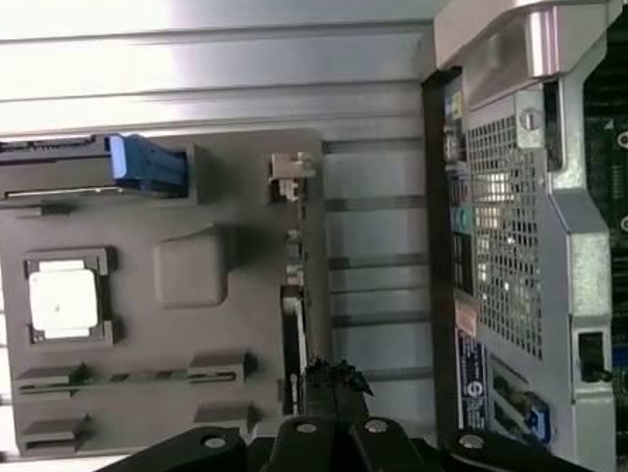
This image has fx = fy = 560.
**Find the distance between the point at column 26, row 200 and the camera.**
243mm

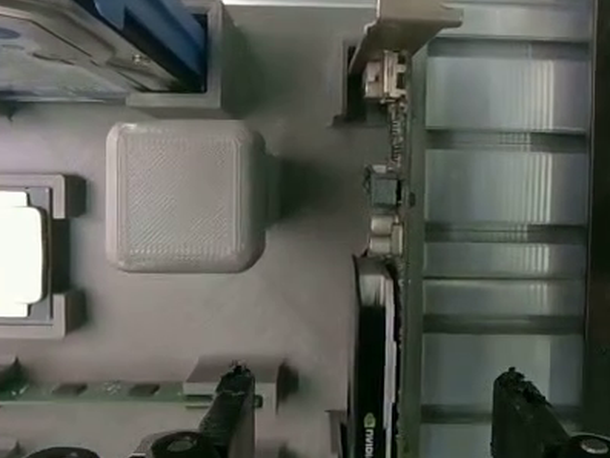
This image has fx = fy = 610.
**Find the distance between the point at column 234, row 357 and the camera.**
259mm

